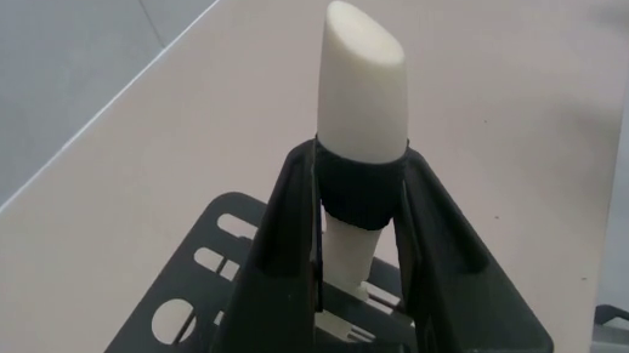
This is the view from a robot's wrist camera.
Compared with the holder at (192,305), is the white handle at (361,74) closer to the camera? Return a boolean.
true

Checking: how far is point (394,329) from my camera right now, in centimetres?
Close to 15.4 cm.

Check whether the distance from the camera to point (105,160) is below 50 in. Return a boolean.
true

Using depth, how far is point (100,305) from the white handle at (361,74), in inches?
Roughly 16.2 in in a straight line.

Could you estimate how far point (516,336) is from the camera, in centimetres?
5.9 cm from the camera.

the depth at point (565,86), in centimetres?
Its depth is about 51.6 cm.

